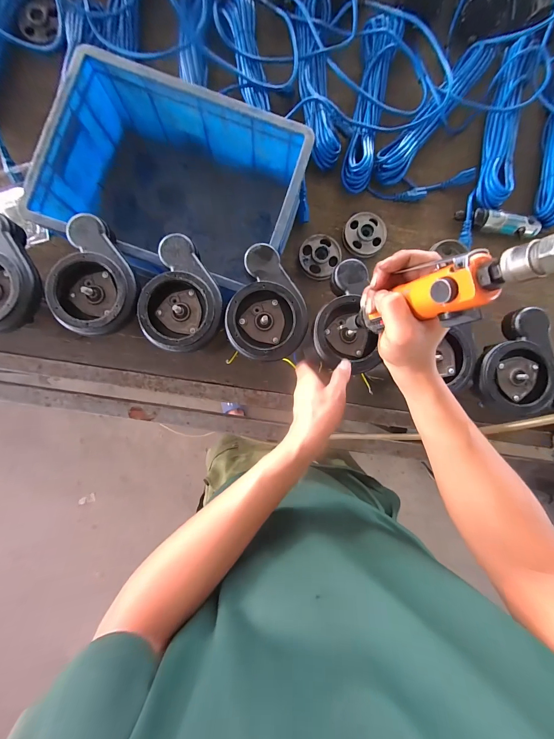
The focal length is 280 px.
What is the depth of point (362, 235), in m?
0.57
